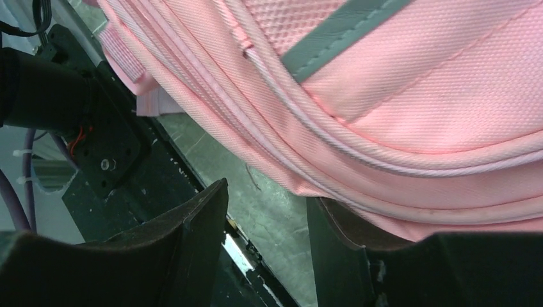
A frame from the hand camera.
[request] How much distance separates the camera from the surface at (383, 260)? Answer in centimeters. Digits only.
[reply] 4.4
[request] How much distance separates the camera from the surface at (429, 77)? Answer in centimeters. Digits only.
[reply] 9.0
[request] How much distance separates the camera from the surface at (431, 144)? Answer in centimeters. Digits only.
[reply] 9.2
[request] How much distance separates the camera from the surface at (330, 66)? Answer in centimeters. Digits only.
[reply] 9.3
